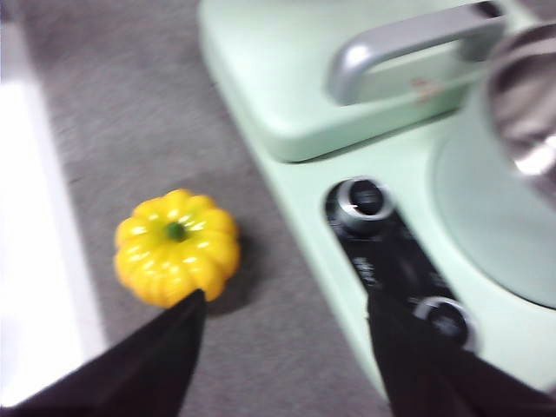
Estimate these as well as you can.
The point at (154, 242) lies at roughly 0.25 m from the camera.
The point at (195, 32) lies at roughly 0.42 m from the camera.
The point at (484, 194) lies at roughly 0.21 m from the camera.
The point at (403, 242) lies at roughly 0.25 m from the camera.
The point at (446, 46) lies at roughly 0.28 m from the camera.
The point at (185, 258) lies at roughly 0.25 m from the camera.
